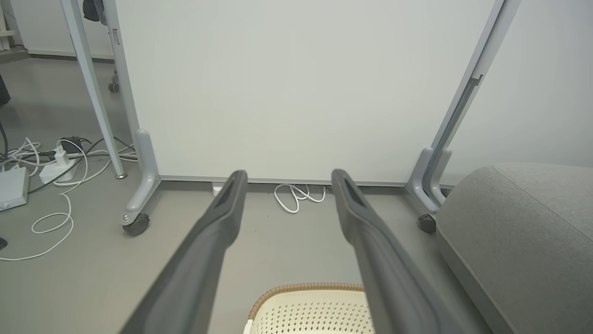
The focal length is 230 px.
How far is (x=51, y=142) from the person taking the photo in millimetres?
992

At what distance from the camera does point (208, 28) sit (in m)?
0.55

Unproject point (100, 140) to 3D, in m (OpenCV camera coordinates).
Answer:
(-0.905, -0.090, 1.009)

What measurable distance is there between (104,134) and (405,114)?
3.344 ft

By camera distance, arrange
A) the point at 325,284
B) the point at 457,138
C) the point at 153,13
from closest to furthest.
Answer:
the point at 325,284 < the point at 153,13 < the point at 457,138

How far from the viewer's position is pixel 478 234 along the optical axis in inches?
19.80

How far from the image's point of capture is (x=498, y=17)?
601 millimetres

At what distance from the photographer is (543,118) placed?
2.534 feet

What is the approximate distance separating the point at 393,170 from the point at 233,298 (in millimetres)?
666

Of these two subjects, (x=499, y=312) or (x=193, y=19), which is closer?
(x=499, y=312)

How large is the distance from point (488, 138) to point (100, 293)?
1.25 metres

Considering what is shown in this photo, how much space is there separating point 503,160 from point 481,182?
0.51m

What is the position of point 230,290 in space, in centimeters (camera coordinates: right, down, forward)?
(-16.0, 31.7, 53.9)

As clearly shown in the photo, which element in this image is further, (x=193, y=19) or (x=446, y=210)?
(x=446, y=210)

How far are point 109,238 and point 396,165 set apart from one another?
94.5 centimetres

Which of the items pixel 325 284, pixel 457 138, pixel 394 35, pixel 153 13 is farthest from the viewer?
pixel 457 138

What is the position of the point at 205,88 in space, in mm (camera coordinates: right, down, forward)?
(-250, -198, 620)

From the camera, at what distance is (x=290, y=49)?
0.59m

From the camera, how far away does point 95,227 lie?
639mm

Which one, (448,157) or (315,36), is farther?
(448,157)

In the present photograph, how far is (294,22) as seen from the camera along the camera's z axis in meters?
0.56

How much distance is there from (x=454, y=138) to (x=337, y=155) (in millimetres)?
427

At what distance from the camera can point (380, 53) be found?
0.62m
